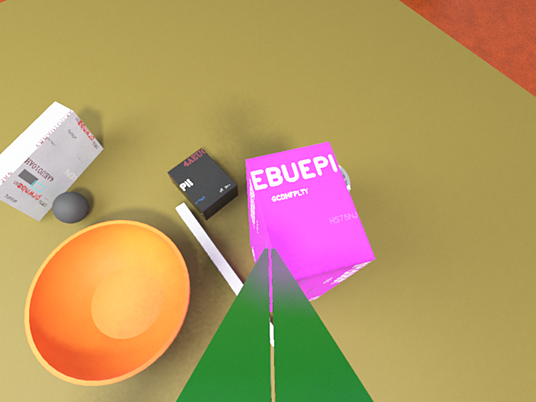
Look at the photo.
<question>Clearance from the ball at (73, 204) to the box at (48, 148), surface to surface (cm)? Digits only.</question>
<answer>1.5</answer>
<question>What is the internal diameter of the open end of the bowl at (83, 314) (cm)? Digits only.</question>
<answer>15.2</answer>
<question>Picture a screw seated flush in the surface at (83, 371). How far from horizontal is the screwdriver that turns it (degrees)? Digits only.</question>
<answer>21</answer>
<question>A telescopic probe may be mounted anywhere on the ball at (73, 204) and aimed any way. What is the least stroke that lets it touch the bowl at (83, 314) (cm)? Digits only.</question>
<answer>4.5</answer>
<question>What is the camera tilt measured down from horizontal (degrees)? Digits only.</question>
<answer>67</answer>
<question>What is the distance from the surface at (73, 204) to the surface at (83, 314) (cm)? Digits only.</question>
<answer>12.8</answer>
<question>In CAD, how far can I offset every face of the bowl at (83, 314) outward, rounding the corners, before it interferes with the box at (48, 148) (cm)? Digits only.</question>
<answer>8.3</answer>
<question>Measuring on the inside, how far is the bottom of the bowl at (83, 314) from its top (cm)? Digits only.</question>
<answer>5.2</answer>
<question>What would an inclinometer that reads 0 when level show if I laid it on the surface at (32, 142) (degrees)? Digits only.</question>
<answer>0</answer>
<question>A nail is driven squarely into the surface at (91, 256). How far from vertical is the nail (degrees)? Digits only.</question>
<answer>49</answer>
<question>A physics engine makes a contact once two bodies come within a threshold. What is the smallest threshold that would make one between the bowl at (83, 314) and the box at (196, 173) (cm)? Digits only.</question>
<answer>5.5</answer>
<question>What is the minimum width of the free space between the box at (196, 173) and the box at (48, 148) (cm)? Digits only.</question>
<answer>11.4</answer>
